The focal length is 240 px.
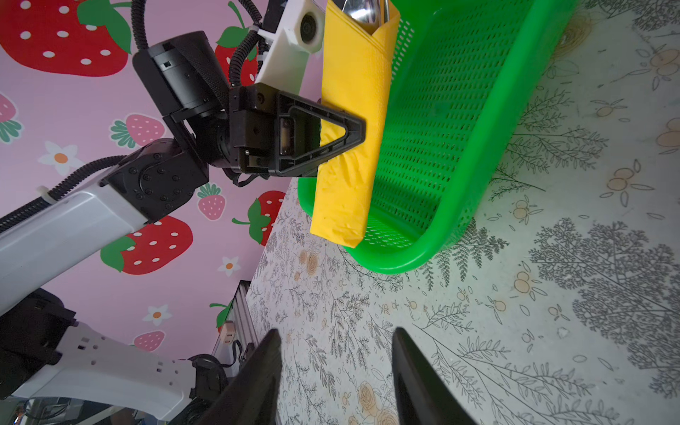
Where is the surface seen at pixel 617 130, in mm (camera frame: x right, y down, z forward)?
(214, -55, 181)

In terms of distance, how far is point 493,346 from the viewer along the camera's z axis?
20.6 cm

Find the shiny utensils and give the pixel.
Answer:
[362, 10]

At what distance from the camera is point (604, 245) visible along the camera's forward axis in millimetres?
171

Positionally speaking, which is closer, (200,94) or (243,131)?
(243,131)

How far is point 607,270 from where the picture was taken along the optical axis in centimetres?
16.7

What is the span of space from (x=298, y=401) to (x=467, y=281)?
1.077ft

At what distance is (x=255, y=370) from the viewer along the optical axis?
2.80 inches

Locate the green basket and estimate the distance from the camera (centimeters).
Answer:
(496, 129), 16.6 centimeters

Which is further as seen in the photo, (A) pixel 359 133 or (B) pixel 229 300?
(B) pixel 229 300

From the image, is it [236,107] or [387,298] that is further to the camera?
[387,298]

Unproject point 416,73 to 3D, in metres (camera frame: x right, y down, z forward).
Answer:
(0.122, -0.190, 0.362)

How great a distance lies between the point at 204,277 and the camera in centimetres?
67.6

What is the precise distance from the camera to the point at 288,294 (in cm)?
49.7

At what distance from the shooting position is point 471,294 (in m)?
0.23

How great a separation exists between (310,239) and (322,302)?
0.13m

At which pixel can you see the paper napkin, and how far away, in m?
[350, 184], 0.195 m

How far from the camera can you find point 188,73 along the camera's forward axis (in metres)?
0.22

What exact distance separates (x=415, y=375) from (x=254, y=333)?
593 millimetres

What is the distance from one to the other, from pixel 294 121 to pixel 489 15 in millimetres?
285
